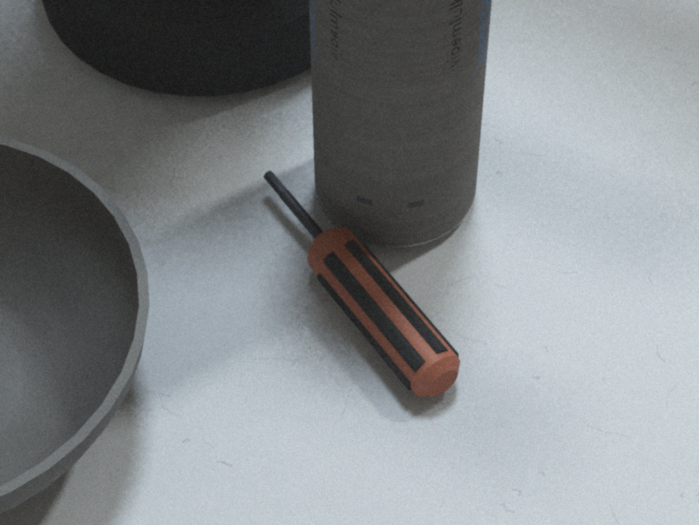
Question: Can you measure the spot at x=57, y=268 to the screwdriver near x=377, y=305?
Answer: 10 centimetres.

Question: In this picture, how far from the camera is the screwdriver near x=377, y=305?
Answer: 54 centimetres.

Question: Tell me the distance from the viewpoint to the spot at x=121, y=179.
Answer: 59 centimetres.

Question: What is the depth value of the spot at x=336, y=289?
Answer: 55 centimetres.

